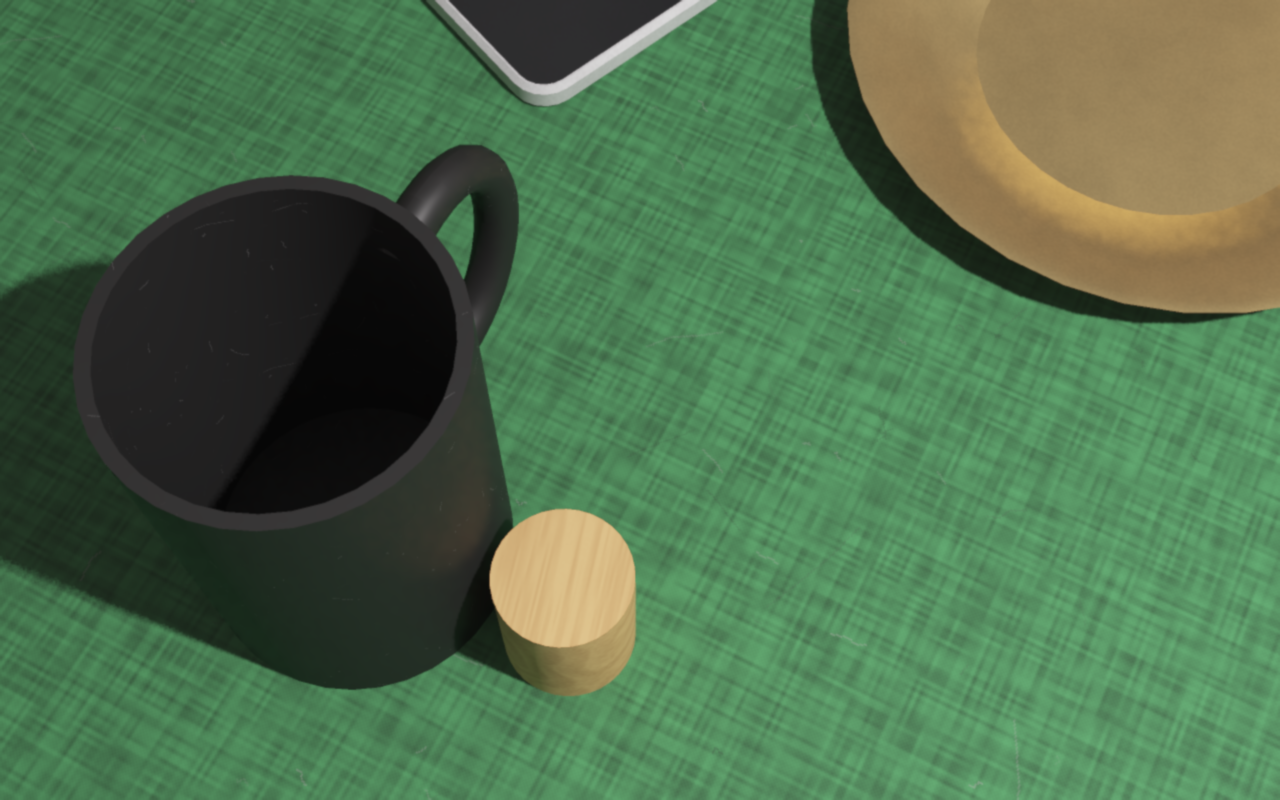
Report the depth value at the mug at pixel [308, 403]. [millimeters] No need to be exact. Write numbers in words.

three hundred seventy-five millimetres

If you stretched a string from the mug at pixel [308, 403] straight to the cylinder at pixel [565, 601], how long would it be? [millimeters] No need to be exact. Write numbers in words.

eighty-seven millimetres

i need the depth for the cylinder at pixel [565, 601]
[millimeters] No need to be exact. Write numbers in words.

three hundred twenty-nine millimetres

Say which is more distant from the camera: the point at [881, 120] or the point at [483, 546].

the point at [881, 120]

